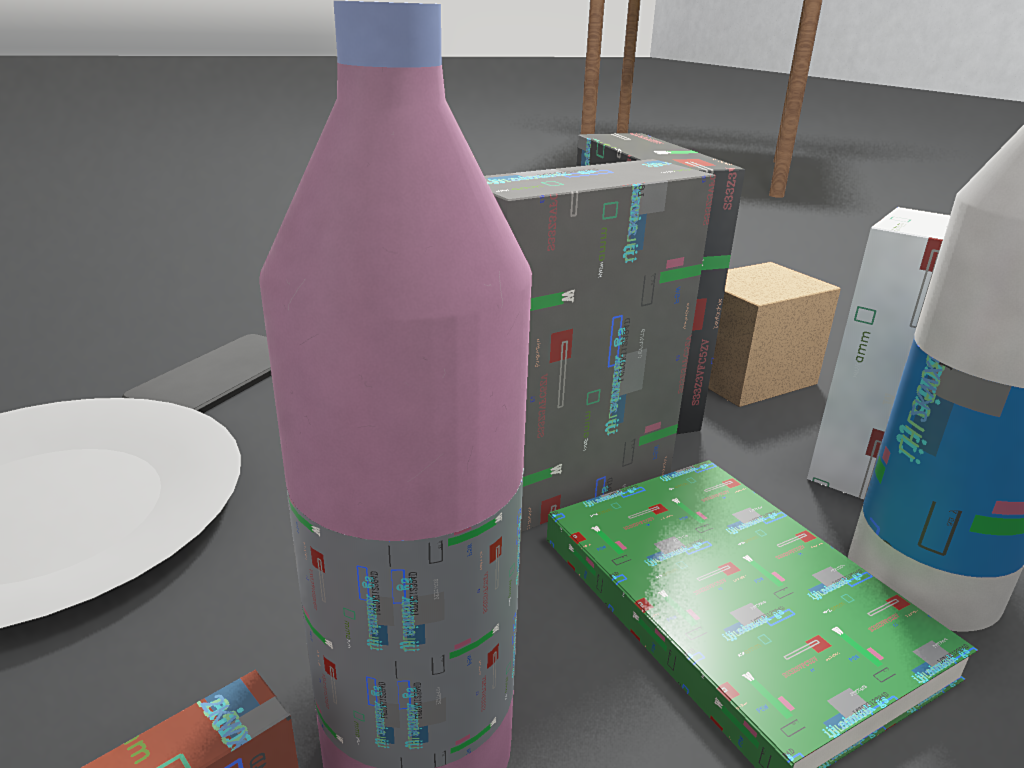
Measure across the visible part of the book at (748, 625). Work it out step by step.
Physical size ≈ 20.7 cm
Opposite edges: (576, 504), (891, 725)
Apparent size = √((891 − 576)² + (725 − 504)²) = 385 px
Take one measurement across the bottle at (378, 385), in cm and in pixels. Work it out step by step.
Physical size ≈ 8.2 cm
Opposite edges: (273, 382), (526, 390)
Apparent size = √((526 − 273)² + (390 − 382)²) = 253 px
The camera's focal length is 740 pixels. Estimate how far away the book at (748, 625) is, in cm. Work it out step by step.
Distance = focal length × physical size / apparent size = 740 × 20.7 / 385 = 39.8 cm
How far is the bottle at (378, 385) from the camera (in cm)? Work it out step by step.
Distance = focal length × physical size / apparent size = 740 × 8.2 / 253 = 24.0 cm
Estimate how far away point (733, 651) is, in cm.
37.7
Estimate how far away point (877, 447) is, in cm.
51.6
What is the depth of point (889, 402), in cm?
50.1
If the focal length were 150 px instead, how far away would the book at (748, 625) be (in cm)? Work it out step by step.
Distance = focal length × physical size / apparent size = 150 × 20.7 / 385 = 8.1 cm
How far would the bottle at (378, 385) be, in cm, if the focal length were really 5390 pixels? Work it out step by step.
Distance = focal length × physical size / apparent size = 5390 × 8.2 / 253 = 174.7 cm
